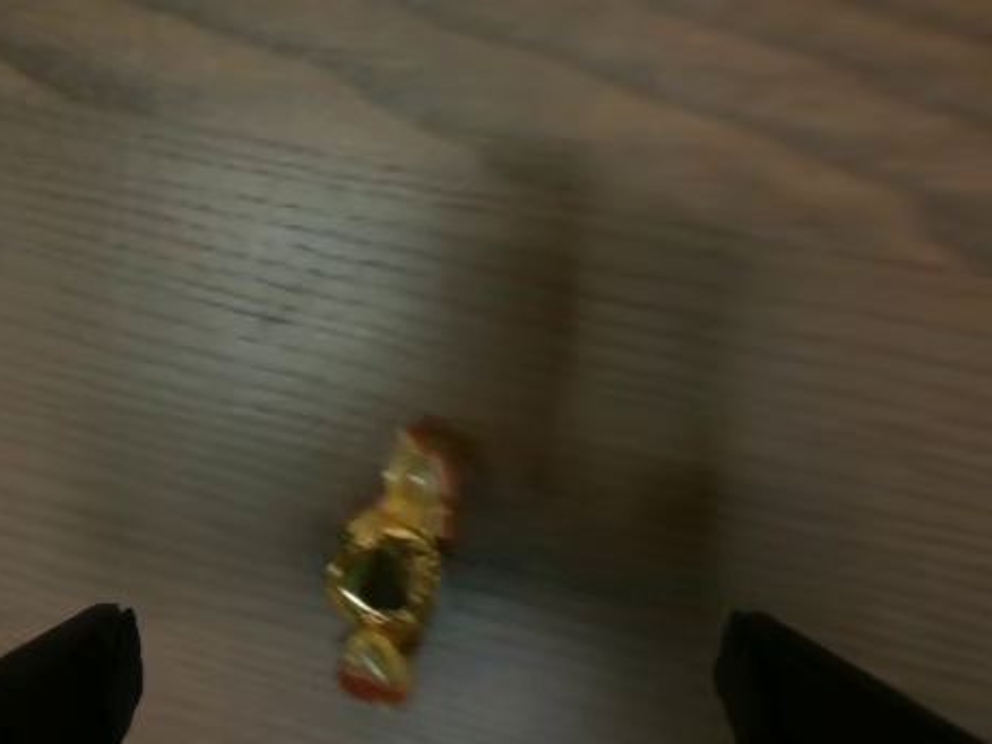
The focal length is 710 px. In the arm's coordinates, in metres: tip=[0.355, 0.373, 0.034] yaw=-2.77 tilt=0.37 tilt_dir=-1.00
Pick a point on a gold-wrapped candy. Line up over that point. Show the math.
Gold-wrapped candy: at (394, 556)
Going straight down, the gripper lands at: (455, 533)
Offset right in the picture ~ -0.011 m
Offset up in the picture ~ -0.003 m
Picture right, in the arm's axes = (cos(yaw), sin(yaw)) = (cos(-2.77), sin(-2.77)) = (-0.932, -0.363)
Picture up, in the arm's axes = (-sin(yaw), cos(yaw)) = (0.363, -0.932)
Move = offset right * picture right + offset up * picture up = -0.011 * (-0.932, -0.363) + (-0.003) * (0.363, -0.932) = (0.009, 0.007) m
Goal = tip + move = (0.355, 0.373) + (0.009, 0.007) = (0.364, 0.380) m
Distance to move = sqrt(0.009**2 + 0.007**2) = 0.011 m
Lined up already (within 0.02 m)? 0.011 < 0.02, so yes
